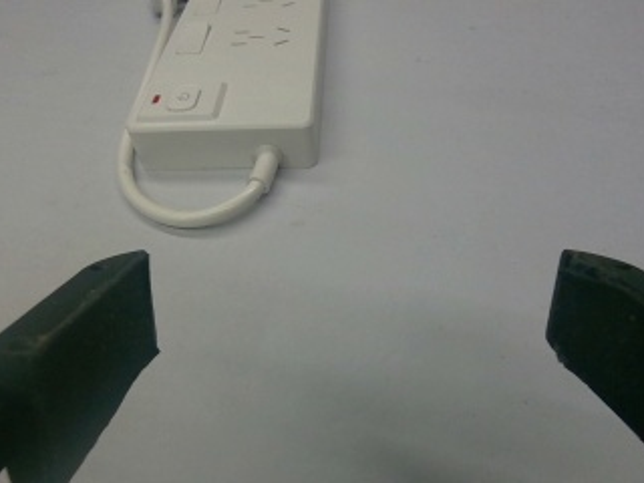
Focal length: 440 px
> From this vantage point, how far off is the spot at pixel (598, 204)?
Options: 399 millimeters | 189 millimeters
189 millimeters
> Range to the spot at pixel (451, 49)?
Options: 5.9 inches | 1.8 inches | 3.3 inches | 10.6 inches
10.6 inches
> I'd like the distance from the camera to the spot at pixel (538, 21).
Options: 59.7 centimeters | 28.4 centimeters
28.4 centimeters
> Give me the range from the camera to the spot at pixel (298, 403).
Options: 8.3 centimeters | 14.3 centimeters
14.3 centimeters
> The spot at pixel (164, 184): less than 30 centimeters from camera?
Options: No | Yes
Yes
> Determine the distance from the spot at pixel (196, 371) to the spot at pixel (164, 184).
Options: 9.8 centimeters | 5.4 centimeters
9.8 centimeters
